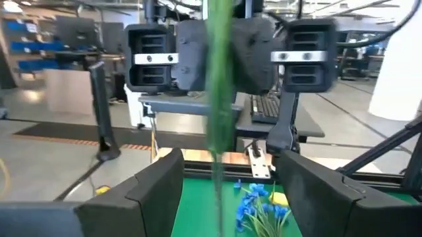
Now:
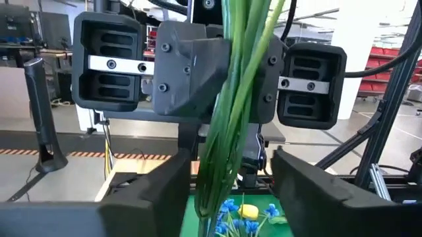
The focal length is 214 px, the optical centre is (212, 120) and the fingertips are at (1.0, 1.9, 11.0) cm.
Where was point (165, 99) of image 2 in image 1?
[186, 78]
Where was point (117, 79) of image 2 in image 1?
[154, 70]
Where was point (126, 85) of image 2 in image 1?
[161, 74]
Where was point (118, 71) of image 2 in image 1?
[154, 63]
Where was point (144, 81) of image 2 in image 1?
[172, 69]
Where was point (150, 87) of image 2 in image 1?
[176, 72]
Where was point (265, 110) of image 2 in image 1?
[264, 79]
